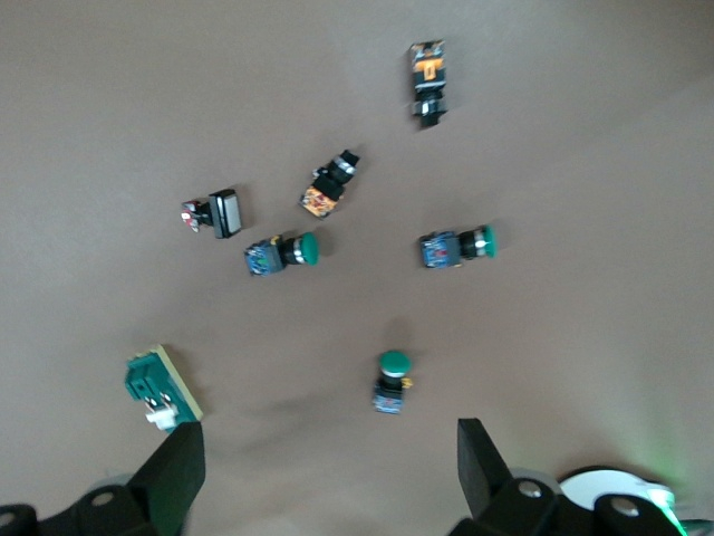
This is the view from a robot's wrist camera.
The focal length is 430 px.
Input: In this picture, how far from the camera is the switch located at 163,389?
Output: approximately 55.3 centimeters
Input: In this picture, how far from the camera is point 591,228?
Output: approximately 48.3 centimeters
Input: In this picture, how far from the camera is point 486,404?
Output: approximately 57.7 centimeters
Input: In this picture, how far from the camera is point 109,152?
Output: approximately 48.3 centimeters
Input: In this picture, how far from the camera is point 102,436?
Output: approximately 63.6 centimeters
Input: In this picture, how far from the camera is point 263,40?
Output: approximately 43.4 centimeters
